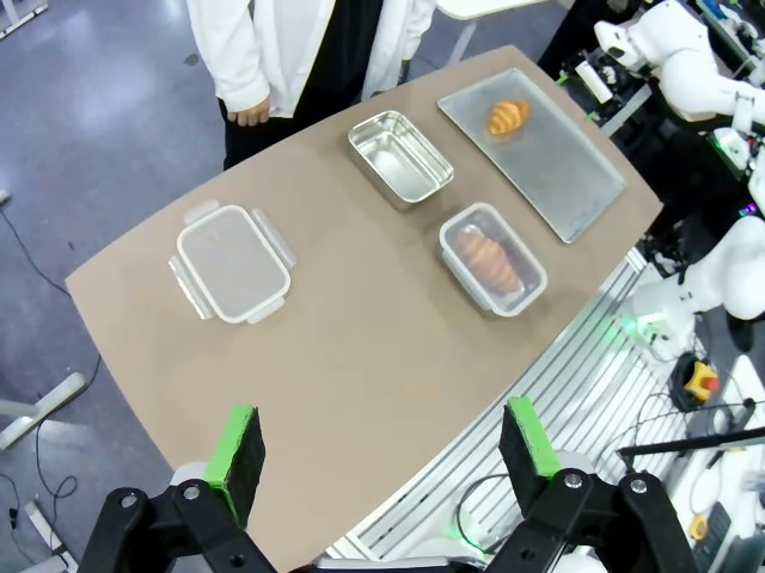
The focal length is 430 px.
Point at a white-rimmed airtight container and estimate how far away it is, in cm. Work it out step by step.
Position in the image: (526, 290)
Edge pixels: (453, 216), (527, 307)
Apparent size = sqrt((527 - 453)**2 + (307 - 216)**2) = 117 px
Real size ~ 19.8 cm
Distance = focal length * real size / apparent size = 430 * 19.8 / 117 = 72.8 cm
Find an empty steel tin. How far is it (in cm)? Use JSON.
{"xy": [401, 159], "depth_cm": 80.2}
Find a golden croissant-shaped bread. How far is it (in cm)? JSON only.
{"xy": [508, 116], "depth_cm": 85.6}
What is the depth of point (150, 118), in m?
1.696
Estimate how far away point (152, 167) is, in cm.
162.6
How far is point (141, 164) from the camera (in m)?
1.620
